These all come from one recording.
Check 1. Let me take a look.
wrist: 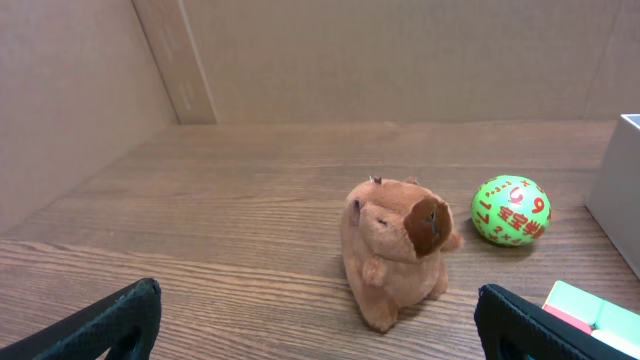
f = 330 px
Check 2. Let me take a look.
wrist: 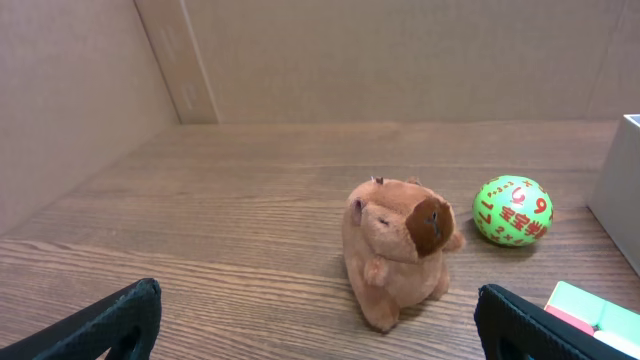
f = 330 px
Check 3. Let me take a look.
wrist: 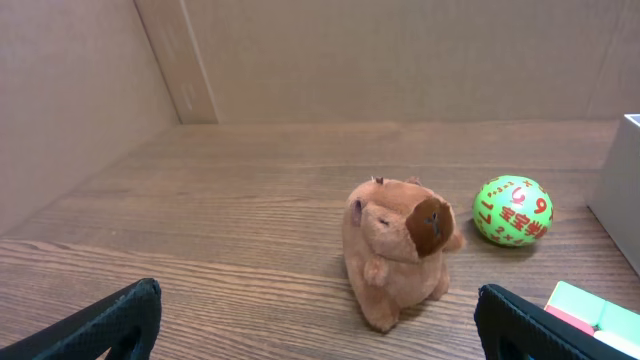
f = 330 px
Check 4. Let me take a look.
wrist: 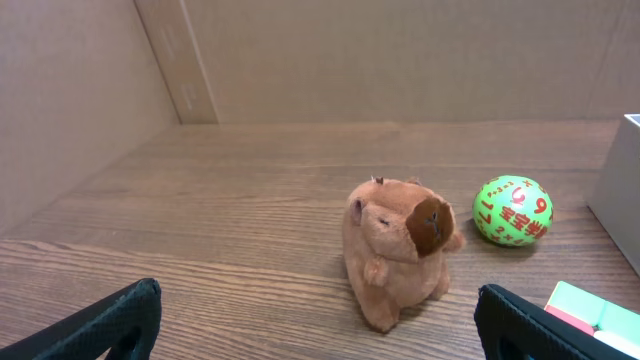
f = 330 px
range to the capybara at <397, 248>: 22 cm.
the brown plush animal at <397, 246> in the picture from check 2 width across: 9 cm.
